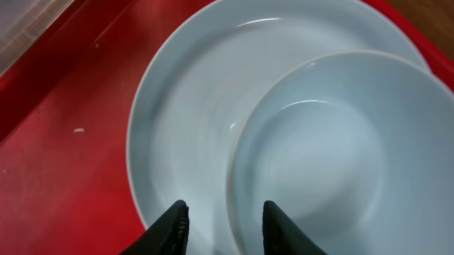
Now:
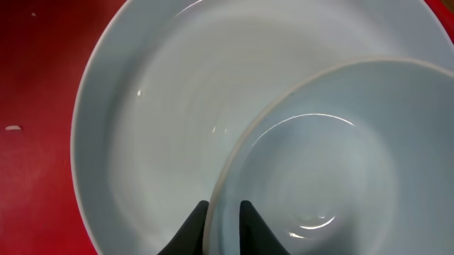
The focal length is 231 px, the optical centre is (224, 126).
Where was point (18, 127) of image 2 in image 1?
[83, 130]
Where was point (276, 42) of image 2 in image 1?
[280, 64]
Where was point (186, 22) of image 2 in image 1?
[210, 49]
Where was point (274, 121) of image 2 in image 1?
[279, 126]
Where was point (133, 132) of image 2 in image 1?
[168, 134]
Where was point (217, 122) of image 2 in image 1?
[233, 127]
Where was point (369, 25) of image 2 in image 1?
[358, 49]
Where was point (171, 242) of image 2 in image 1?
on the gripper
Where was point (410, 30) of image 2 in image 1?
[391, 53]
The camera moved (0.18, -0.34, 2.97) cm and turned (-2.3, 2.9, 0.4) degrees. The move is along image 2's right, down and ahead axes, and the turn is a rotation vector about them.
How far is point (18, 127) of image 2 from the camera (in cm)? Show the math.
In image 1: (83, 130)
Lens distortion: small
With the camera's turn undone = (83, 130) rotated by (2.3, -2.9, -0.4) degrees = (66, 122)
Parallax in x = 66 - 18 = 48 px
Pixels from centre = 66 - 224 = -158 px
Depth = (focal length × move right - pixels from centre × move ahead) / parallax = (231 × 0.18 - (-158) × 2.97) / 48 = (41.58 - (-469.26)) / 48 = 510.84 / 48 = 10.6 cm
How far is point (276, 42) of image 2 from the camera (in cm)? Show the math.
In image 1: (280, 64)
Lens distortion: small
With the camera's turn undone = (280, 64) rotated by (2.3, -2.9, -0.4) degrees = (268, 54)
Parallax in y = 54 - 42 = 12 px
Pixels from centre = 54 - 126 = -72 px
Depth = (focal length × move down - pixels from centre × move ahead) / parallax = (231 × (-0.34) - (-72) × 2.97) / 12 = (-78.54 - (-213.84)) / 12 = 135.3 / 12 = 11.3 cm
